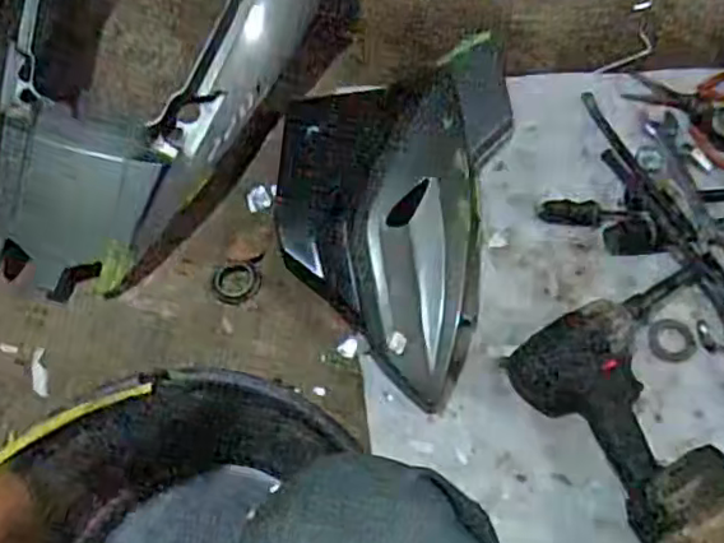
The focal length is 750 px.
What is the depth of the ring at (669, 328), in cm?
74.7
